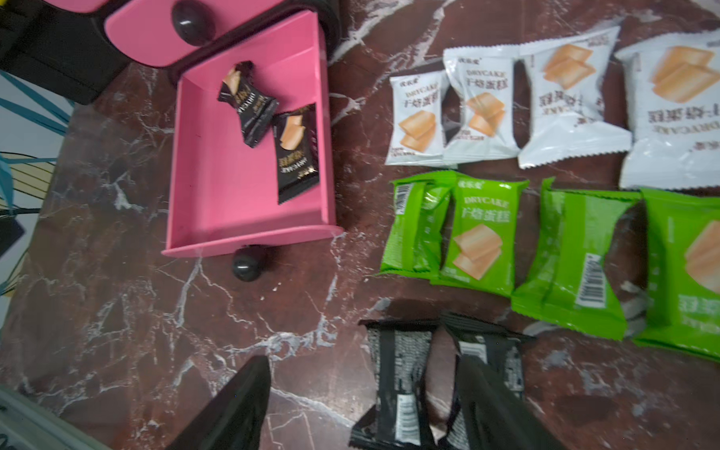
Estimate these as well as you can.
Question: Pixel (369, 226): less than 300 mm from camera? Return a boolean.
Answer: True

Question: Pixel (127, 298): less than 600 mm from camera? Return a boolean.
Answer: True

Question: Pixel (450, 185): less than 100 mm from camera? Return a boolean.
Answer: False

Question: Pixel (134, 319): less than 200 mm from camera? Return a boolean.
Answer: False

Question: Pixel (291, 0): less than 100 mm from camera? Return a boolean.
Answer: False

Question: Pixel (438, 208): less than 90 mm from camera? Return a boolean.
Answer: False

